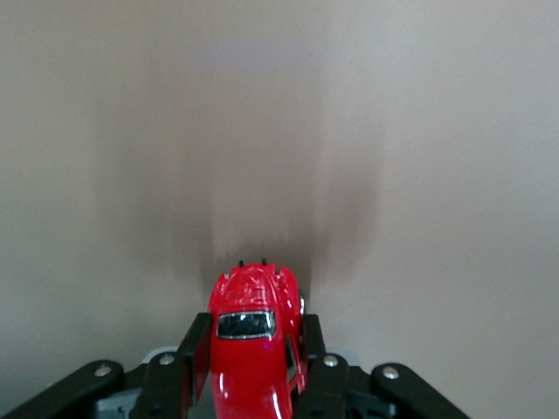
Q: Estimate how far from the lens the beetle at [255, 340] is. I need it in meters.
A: Somewhere near 0.136m.
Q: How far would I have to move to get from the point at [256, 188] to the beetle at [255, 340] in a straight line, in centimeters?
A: Roughly 7.2cm.
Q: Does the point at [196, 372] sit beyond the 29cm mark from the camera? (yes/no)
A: No
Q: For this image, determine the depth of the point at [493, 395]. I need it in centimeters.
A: It's roughly 18.0cm from the lens.
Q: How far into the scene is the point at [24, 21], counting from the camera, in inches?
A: It's 6.4in away.
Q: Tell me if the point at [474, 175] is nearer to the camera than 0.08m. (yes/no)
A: No
